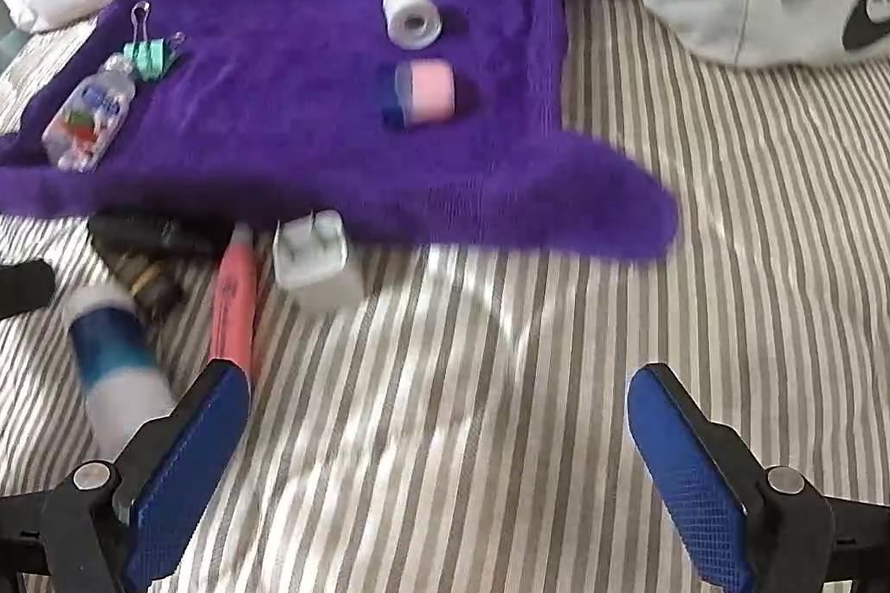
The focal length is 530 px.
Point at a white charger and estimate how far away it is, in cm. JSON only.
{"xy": [315, 261], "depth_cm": 18.5}
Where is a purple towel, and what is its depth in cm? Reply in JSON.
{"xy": [262, 128], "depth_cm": 26.3}
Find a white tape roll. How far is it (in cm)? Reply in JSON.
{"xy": [411, 15], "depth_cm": 27.1}
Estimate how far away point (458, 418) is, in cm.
17.1
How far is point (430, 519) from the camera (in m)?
0.15
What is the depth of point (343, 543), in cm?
14.9
